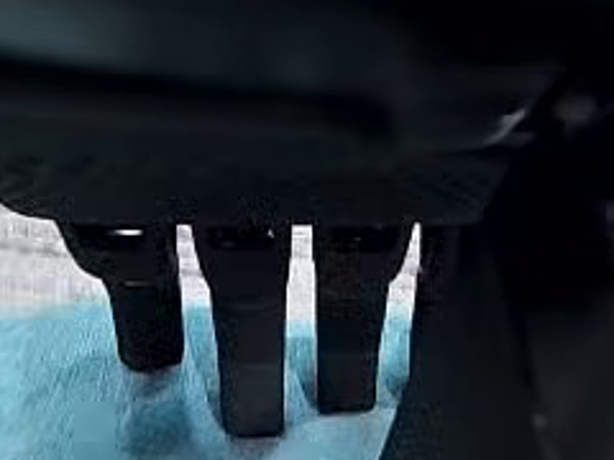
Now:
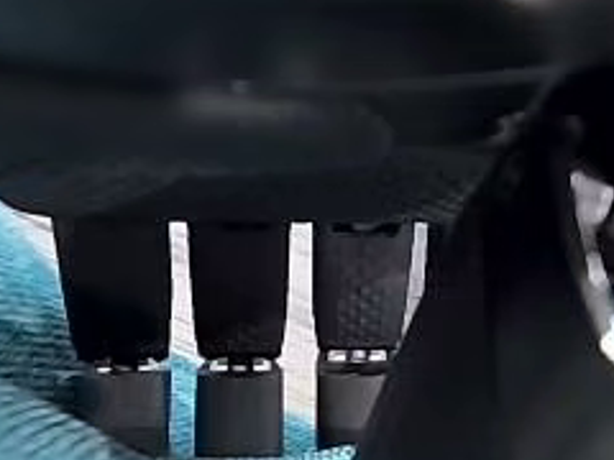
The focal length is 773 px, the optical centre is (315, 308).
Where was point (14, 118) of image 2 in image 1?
on the gripper
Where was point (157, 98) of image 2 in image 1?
on the gripper
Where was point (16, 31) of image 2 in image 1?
on the gripper
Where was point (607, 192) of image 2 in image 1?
moved
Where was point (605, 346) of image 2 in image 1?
moved
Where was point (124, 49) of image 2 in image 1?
on the gripper
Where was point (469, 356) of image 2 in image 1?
on the gripper
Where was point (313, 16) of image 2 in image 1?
on the gripper
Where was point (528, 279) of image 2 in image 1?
on the gripper
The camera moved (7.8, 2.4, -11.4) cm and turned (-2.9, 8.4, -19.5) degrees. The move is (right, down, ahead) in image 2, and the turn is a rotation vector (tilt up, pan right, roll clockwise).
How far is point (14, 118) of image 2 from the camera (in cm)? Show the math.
In image 1: it moves with the camera, so can't triangulate
Depth by eye ≈ 6.7 cm
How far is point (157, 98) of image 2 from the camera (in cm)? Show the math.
In image 1: it moves with the camera, so can't triangulate
Depth by eye ≈ 6.2 cm
